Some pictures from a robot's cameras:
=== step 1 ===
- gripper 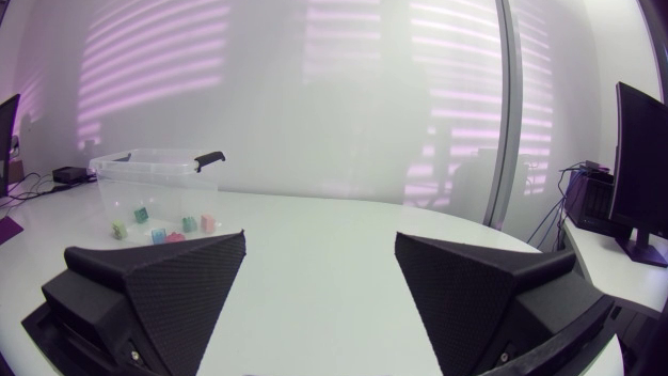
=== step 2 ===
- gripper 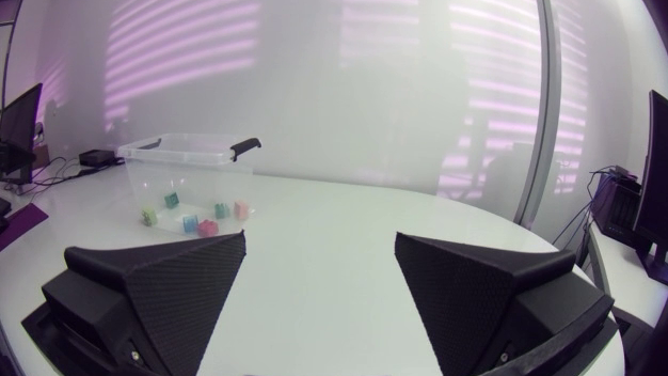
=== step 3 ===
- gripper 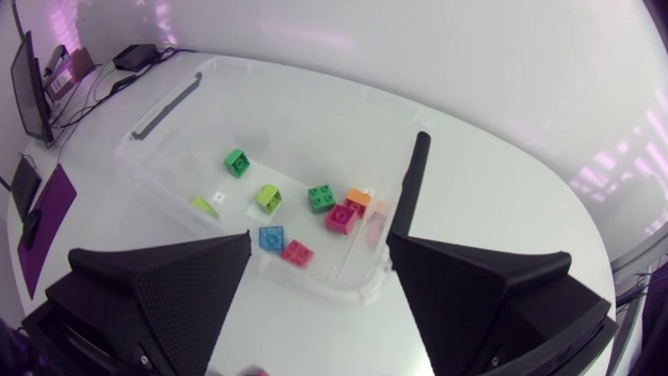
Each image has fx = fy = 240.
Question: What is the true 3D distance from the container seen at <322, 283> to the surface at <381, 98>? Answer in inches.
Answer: 6.9 inches

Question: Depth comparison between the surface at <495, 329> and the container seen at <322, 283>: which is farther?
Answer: The container seen at <322, 283>

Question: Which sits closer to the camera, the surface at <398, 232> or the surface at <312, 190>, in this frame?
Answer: The surface at <398, 232>

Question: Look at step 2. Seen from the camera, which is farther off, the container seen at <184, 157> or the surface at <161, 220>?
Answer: The surface at <161, 220>

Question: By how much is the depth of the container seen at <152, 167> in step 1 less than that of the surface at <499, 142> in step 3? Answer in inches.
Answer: 5.6 inches

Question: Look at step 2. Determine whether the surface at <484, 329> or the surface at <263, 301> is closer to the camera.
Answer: The surface at <484, 329>

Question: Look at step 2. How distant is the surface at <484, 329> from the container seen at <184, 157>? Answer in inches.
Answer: 15.8 inches

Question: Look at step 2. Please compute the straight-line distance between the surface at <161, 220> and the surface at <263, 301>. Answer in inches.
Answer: 11.7 inches

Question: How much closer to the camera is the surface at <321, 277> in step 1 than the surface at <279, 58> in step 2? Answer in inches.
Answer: 11.7 inches

